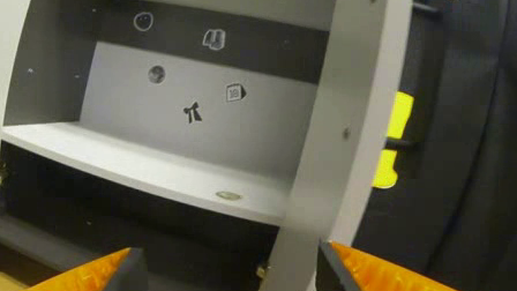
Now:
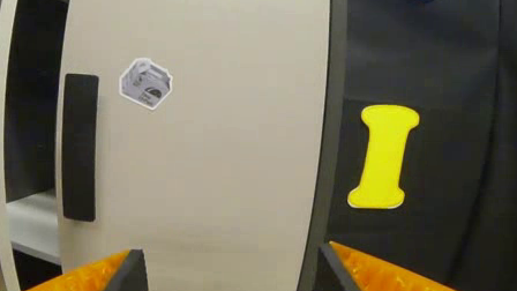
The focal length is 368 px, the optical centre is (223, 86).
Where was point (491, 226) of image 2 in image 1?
[473, 221]
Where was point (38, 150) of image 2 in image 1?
[69, 79]
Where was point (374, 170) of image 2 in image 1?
hidden
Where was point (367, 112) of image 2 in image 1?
hidden
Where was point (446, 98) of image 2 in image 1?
[446, 96]
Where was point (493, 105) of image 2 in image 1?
[488, 107]
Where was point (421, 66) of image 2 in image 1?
[427, 63]
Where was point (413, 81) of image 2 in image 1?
[418, 76]
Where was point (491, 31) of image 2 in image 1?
[494, 40]
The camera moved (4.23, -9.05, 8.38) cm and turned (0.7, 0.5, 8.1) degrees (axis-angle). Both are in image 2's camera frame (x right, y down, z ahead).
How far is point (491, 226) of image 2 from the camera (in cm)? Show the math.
Match in image 1: (473, 221)
Lens distortion: too large to triangulate
Depth ≈ 77.6 cm
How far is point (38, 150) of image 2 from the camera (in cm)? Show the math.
Match in image 1: (69, 79)
Lens distortion: too large to triangulate
Depth ≈ 64.5 cm
